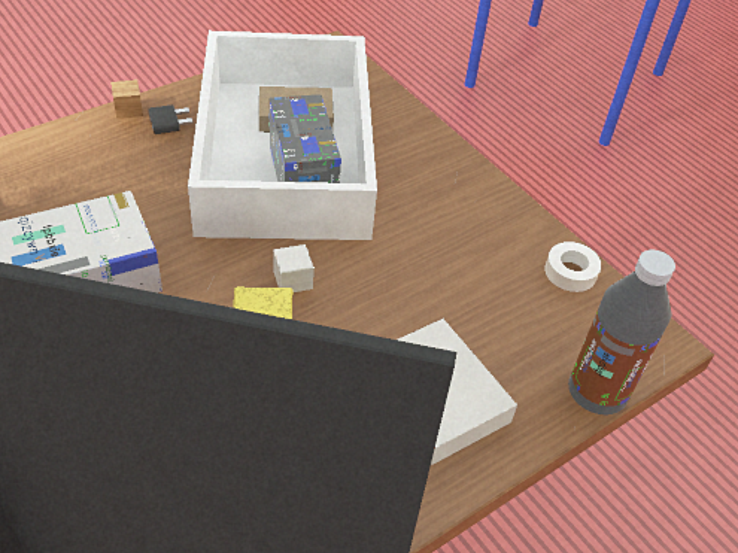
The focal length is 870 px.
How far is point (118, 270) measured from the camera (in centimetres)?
86.3

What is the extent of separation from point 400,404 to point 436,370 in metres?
0.032

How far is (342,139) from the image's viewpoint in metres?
1.101

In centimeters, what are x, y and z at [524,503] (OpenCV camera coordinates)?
(26.0, 38.0, 145.2)

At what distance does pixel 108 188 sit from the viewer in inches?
39.85

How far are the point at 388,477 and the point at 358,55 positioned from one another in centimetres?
77.6

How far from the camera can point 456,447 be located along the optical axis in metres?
0.799

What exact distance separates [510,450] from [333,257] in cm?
29.6

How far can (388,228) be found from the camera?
1.001 meters

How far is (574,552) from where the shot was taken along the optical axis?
1399 millimetres

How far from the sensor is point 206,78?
1046 millimetres

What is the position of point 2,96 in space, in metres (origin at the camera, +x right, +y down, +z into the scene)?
(-0.883, -0.434, 2.089)

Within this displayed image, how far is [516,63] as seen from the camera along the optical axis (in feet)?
7.708

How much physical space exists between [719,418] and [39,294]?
1.482 m

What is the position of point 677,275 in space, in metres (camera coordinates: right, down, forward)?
(0.657, -0.003, 1.846)

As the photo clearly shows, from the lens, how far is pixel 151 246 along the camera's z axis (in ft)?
2.854
